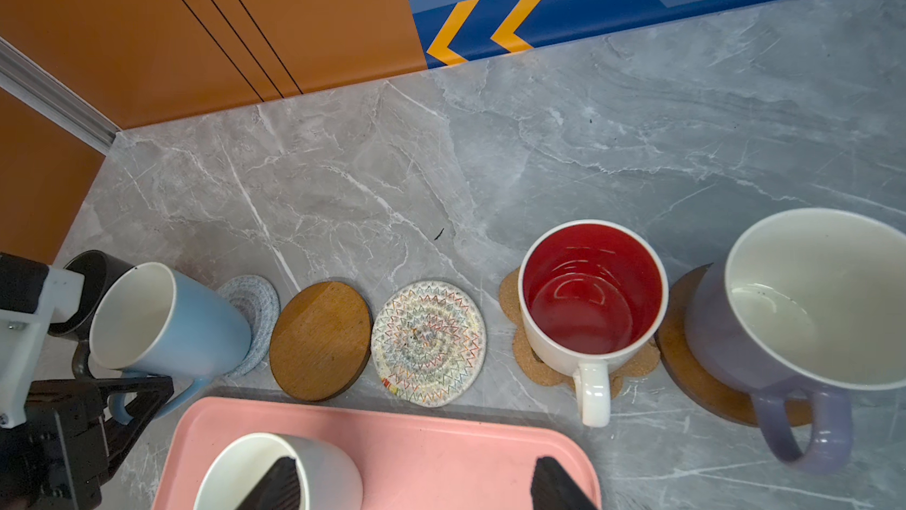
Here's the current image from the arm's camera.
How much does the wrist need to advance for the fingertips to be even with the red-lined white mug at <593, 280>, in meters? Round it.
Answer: 0.19 m
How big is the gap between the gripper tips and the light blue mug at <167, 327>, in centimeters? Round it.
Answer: 27 cm
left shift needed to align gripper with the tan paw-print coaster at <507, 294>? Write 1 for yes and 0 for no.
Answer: 0
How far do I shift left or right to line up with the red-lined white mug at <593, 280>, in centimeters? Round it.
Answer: right 14 cm
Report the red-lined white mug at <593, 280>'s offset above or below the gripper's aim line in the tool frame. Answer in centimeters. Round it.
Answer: down 5 cm
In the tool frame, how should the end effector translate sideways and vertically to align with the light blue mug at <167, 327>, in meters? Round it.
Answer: left 0.19 m; down 0.08 m
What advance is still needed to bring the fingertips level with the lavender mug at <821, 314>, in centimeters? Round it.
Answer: 13 cm
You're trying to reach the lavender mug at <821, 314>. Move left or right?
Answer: right
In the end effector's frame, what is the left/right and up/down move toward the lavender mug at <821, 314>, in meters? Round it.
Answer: right 0.26 m; down 0.04 m
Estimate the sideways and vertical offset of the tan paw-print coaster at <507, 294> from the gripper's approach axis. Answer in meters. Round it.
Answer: right 0.08 m; down 0.08 m
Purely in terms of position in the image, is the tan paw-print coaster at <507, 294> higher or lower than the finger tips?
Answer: higher
